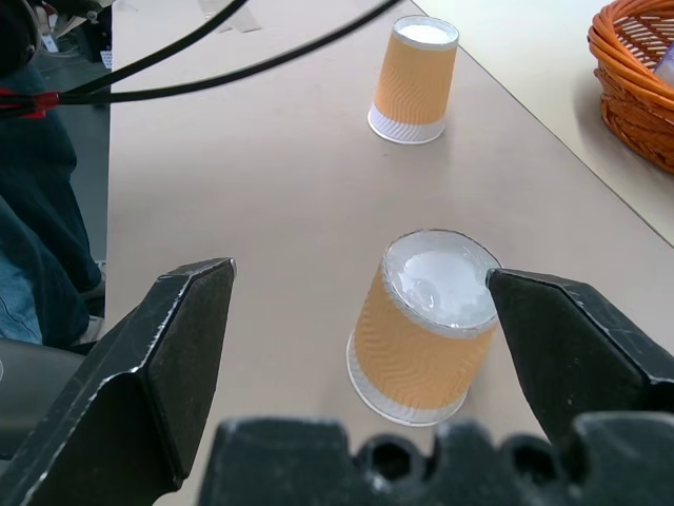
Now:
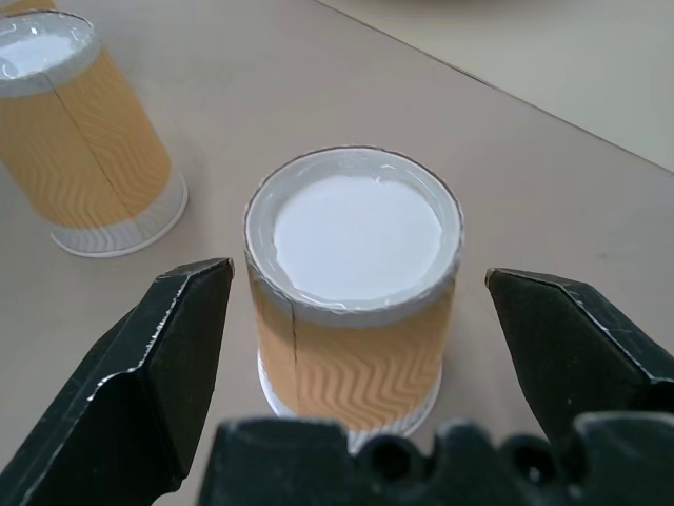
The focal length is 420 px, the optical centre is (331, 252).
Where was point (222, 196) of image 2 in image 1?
[515, 389]
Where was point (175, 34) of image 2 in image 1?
[466, 162]
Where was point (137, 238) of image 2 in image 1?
[439, 413]
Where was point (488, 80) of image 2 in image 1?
out of view
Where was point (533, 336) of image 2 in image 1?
on the gripper
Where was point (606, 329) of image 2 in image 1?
on the gripper
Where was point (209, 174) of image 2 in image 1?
[502, 355]
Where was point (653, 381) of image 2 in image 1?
on the gripper
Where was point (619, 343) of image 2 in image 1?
on the gripper
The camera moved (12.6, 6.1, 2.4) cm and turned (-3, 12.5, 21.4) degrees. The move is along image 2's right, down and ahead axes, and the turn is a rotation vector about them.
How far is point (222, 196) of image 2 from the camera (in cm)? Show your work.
Same point in image 1: (515, 389)
Lens distortion: small
With the camera's turn undone = (515, 389) rotated by (3, -12.5, -21.4) degrees = (444, 303)
Disparity in x = 444 - 222 = 222 px
Pixels from centre = 444 - 331 = 113 px
Depth = (focal length * move right - pixels from centre * move ahead) / disparity = (420 * 12.6 - 113 * 2.4) / 222 = (5292 - 271.2) / 222 = 5020.8 / 222 = 22.6 cm
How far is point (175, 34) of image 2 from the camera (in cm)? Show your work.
Same point in image 1: (466, 162)
Lens distortion: small
With the camera's turn undone = (466, 162) rotated by (3, -12.5, -21.4) degrees = (329, 117)
Disparity in x = 329 - 175 = 154 px
Pixels from centre = 329 - 331 = -2 px
Depth = (focal length * move right - pixels from centre * move ahead) / disparity = (420 * 12.6 - (-2) * 2.4) / 154 = (5292 - (-4.8)) / 154 = 5296.8 / 154 = 34.4 cm
